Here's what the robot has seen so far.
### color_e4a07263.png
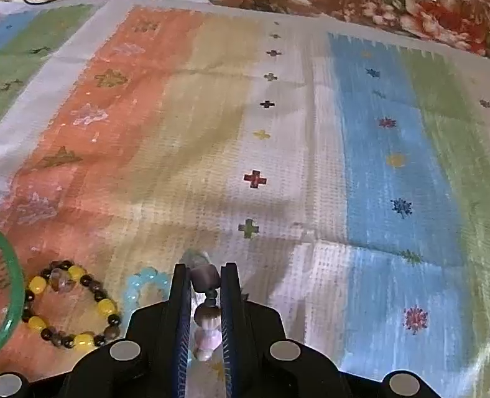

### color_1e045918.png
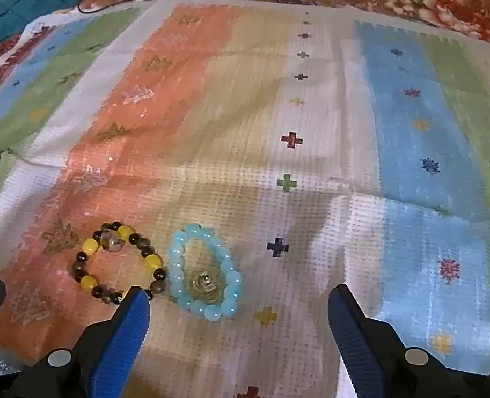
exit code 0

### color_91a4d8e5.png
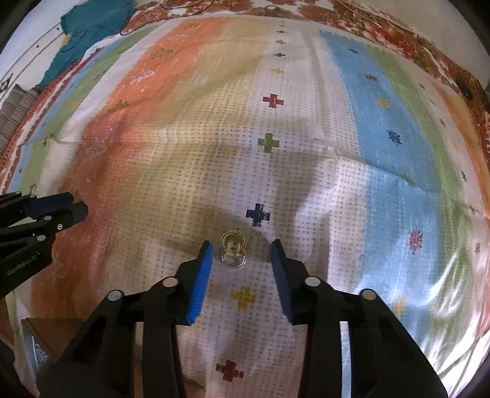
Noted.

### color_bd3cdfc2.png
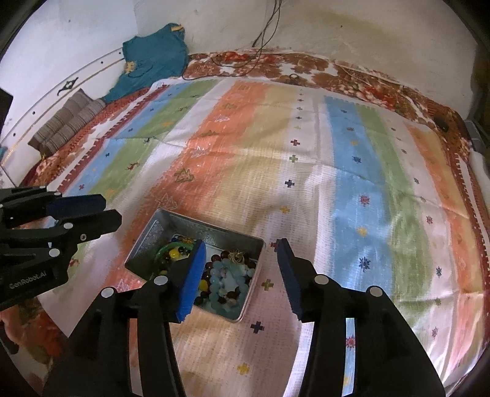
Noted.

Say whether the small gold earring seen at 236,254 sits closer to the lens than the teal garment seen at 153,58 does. yes
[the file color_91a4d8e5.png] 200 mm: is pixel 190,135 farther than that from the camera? no
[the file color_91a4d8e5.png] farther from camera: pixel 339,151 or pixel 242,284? pixel 339,151
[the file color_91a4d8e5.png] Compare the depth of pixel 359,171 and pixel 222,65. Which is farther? pixel 222,65
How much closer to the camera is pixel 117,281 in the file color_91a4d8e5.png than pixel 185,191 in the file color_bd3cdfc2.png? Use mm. 199
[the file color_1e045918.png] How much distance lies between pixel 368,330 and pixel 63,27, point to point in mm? 754
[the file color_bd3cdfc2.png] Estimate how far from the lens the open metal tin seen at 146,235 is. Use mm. 203
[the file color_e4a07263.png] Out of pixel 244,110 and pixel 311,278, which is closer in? pixel 311,278
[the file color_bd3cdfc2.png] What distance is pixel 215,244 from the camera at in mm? 239
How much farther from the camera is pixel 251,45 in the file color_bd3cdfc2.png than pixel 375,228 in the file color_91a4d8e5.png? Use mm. 614
